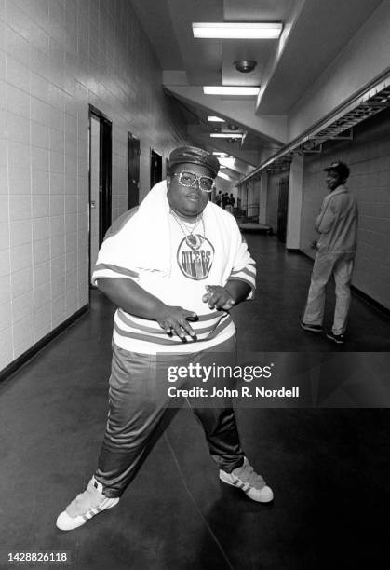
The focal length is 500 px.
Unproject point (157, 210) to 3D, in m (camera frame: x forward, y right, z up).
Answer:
(1.68, -0.13, 0.25)

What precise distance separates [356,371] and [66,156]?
3079 mm

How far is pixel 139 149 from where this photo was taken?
817 cm

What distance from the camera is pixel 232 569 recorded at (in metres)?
1.69

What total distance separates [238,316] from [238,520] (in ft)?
11.3

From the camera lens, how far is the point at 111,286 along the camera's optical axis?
5.30 feet

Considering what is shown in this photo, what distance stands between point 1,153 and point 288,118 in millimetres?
9536

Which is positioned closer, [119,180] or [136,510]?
[136,510]

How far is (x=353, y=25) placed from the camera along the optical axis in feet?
18.6

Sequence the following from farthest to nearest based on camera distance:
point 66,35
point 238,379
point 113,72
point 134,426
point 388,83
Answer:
1. point 113,72
2. point 66,35
3. point 388,83
4. point 238,379
5. point 134,426

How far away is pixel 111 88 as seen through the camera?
20.1 ft

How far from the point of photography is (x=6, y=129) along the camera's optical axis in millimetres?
3154

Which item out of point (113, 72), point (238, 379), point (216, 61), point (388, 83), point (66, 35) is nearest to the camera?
point (238, 379)

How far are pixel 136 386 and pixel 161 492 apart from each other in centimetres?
66

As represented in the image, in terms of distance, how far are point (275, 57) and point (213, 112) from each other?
4305 millimetres

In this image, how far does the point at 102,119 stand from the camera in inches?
227

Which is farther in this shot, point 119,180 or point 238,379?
point 119,180

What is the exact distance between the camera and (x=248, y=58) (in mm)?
8258

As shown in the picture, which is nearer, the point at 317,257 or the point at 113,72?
the point at 317,257

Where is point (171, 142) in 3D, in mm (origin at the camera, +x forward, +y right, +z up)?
(13258, -620, 3780)

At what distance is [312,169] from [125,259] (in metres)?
9.76

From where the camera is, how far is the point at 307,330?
479 centimetres

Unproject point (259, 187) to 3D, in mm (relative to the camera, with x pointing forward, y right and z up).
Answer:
(25359, 3271, 4955)
